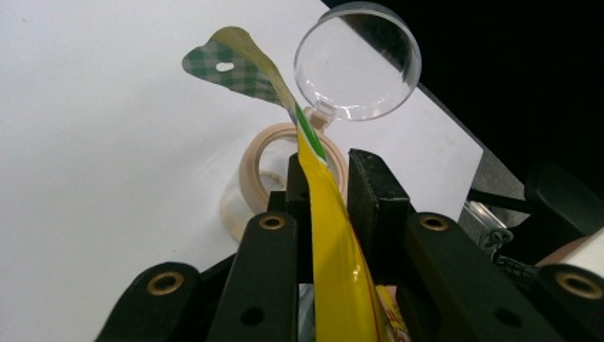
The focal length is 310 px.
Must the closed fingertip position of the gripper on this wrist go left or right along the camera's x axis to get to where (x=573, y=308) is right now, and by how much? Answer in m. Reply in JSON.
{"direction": "right", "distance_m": 0.040}

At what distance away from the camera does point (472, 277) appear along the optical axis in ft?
0.191

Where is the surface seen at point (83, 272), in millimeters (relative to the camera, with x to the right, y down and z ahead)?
(-157, 73, 220)

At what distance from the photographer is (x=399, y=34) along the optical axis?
17.7 centimetres

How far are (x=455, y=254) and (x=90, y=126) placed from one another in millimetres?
292

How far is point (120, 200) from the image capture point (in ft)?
0.811

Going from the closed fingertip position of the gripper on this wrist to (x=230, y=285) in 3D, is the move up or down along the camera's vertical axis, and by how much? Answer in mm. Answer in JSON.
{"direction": "down", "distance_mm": 19}

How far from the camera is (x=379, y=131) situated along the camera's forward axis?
0.393 metres

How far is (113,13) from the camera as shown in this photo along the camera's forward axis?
1.007ft

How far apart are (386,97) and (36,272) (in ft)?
0.878

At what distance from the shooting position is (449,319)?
5.5cm

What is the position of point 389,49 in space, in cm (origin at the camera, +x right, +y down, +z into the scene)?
(5.3, -7.4, 18.8)

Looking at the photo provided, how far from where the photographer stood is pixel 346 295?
0.232 ft

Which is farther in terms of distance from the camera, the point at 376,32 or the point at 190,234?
the point at 190,234

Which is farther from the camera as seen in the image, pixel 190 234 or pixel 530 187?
pixel 530 187

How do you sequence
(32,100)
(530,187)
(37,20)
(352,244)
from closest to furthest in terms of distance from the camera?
(352,244), (32,100), (37,20), (530,187)

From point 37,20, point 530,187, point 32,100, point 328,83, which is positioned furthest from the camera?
point 530,187

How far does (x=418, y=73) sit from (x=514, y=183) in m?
1.567

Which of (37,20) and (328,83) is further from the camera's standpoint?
(37,20)

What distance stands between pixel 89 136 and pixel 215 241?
13.7cm

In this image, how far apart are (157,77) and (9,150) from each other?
0.129 meters

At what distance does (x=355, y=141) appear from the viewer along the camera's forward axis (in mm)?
371

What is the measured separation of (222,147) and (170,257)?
0.361 feet

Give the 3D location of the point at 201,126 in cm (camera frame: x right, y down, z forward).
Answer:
(-9.8, -4.4, 30.0)

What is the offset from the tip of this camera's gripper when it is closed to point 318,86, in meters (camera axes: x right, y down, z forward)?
(0.002, -0.062, 0.107)

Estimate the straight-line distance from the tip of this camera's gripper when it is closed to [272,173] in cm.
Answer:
20.4

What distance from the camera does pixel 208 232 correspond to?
0.870 feet
